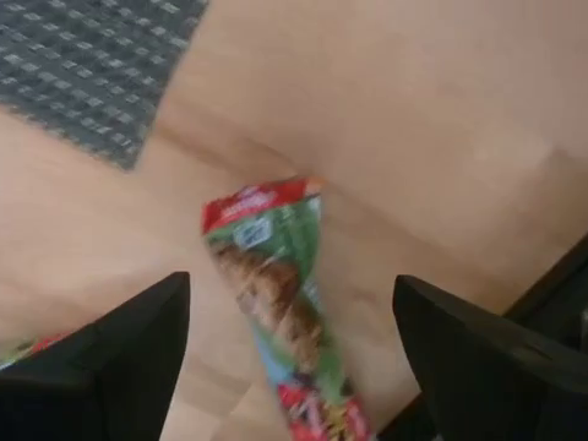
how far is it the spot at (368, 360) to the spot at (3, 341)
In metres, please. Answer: I get 0.159 metres.
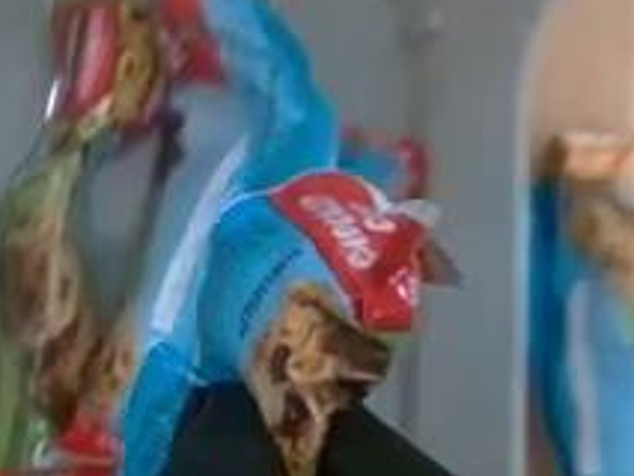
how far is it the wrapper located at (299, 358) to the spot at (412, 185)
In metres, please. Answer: I get 0.141 metres.
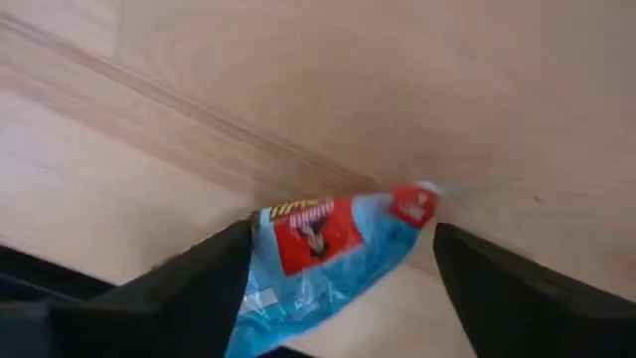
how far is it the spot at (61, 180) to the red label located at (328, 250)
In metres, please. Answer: I get 0.099 metres.
